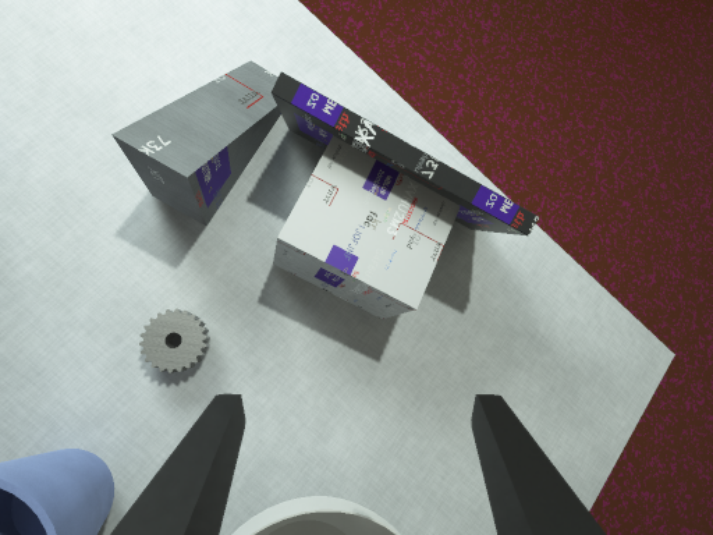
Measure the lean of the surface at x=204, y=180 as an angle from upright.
0°
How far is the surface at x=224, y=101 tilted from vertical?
56°
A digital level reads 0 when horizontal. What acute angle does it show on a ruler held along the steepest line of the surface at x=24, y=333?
0°
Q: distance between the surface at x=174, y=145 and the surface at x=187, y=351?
128 mm
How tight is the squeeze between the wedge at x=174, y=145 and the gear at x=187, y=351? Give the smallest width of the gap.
65 mm
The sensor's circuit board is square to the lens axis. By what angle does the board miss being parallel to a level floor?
17°
